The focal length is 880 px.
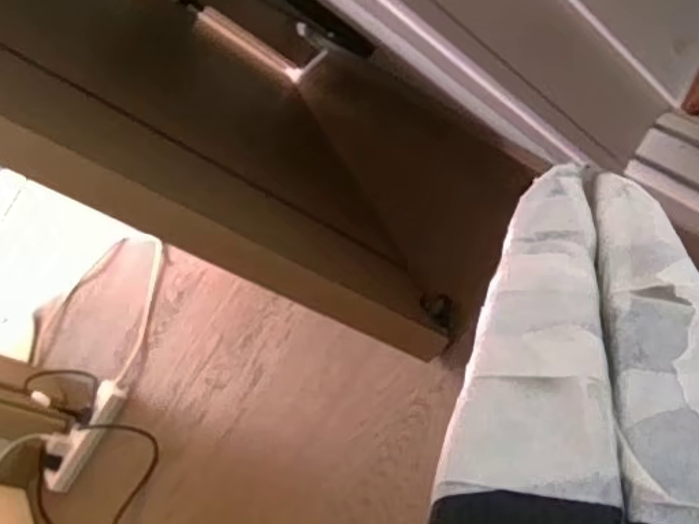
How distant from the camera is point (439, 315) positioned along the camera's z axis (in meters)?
1.177

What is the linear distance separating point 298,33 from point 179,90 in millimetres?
533

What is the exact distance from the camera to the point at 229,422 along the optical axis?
1.492 m

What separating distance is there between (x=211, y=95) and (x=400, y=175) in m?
0.304

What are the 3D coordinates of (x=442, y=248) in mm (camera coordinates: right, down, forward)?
(134, -19, 1247)

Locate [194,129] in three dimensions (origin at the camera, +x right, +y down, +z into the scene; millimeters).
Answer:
(-183, -163, 1127)

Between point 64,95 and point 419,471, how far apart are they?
0.597 metres

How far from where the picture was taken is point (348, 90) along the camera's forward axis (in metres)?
1.617

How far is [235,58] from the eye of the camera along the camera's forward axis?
1626 mm

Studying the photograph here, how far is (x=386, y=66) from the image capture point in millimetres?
1159

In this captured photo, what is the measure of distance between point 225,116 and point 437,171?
0.312 m

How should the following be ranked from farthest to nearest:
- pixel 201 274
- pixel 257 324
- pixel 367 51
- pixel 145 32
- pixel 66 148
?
pixel 201 274 → pixel 257 324 → pixel 145 32 → pixel 367 51 → pixel 66 148

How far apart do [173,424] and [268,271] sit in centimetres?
73.0

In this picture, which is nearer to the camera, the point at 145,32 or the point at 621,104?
the point at 621,104

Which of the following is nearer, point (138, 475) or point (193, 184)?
point (193, 184)

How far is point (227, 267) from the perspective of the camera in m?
0.968

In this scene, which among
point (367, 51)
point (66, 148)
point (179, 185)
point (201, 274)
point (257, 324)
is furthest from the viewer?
point (201, 274)

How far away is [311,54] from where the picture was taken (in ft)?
5.736

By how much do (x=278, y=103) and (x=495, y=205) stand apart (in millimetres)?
517

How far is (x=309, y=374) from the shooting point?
4.490 feet

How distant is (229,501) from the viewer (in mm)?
1408

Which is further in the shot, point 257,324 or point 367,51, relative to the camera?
point 257,324

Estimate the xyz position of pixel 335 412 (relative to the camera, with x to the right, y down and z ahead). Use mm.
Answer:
(-14, 215, 1287)
